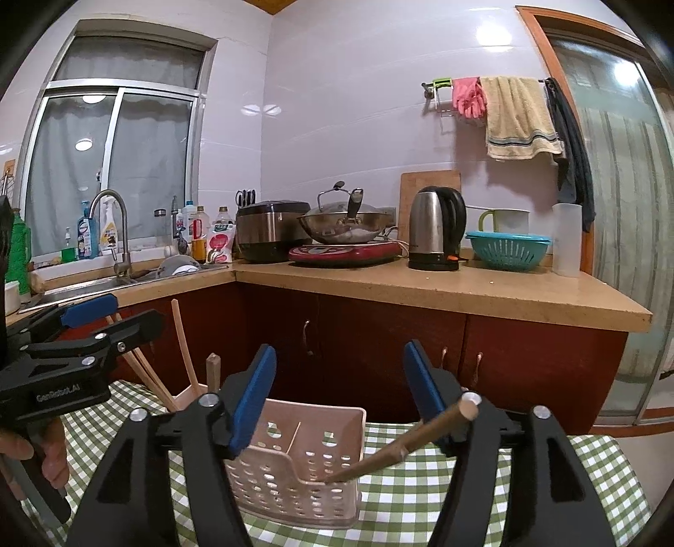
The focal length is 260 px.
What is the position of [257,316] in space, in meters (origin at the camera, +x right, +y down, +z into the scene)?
(-0.265, 0.104, 0.807)

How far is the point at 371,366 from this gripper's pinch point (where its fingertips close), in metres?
0.48

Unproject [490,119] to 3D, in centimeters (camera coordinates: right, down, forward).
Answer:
(54.3, -59.5, 66.9)

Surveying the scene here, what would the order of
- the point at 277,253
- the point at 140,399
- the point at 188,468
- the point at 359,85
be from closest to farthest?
1. the point at 188,468
2. the point at 140,399
3. the point at 277,253
4. the point at 359,85

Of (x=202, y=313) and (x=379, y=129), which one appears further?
(x=379, y=129)

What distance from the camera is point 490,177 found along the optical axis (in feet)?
2.62

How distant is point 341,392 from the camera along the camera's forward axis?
0.65 m

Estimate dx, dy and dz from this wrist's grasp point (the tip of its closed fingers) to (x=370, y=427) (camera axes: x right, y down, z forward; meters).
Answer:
(0.051, 0.197, 0.245)

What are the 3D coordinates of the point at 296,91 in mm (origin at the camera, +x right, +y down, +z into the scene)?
(-258, -1172, 1233)

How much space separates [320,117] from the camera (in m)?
1.18

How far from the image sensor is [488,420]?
6.3 centimetres

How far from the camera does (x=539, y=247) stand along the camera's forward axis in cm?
54.5

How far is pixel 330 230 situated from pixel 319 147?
68.9 centimetres

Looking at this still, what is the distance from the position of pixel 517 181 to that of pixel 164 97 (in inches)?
73.65

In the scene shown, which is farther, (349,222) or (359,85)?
(359,85)

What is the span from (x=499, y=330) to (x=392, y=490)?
1.077 feet

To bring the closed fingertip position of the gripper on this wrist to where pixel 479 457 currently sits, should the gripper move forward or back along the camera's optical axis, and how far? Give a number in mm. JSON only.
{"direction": "back", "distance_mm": 79}

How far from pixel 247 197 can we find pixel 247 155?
20.89 inches

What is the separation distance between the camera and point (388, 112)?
3.183ft

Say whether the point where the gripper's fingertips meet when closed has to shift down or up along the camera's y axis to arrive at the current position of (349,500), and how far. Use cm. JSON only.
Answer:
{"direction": "down", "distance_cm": 16.0}

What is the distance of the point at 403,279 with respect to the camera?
55.7cm

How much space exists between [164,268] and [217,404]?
953mm

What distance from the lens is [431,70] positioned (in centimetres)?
80.0

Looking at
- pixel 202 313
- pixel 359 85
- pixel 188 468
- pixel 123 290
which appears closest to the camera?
pixel 188 468

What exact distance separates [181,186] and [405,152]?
1242 millimetres

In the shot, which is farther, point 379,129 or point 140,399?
point 379,129

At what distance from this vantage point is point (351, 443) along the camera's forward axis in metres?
0.20
